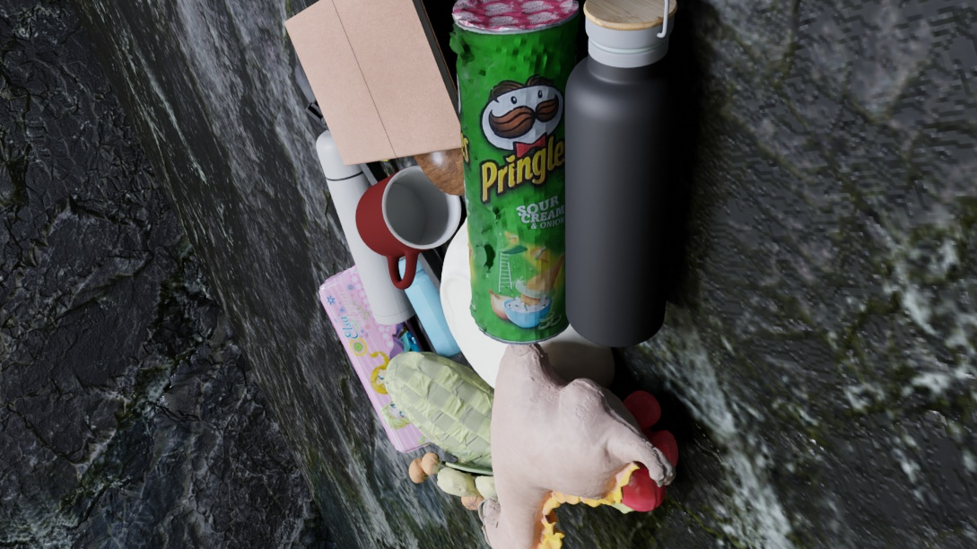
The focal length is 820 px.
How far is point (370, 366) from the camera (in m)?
0.97
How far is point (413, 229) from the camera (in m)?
0.70
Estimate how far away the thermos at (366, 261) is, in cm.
88.0
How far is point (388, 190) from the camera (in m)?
0.79
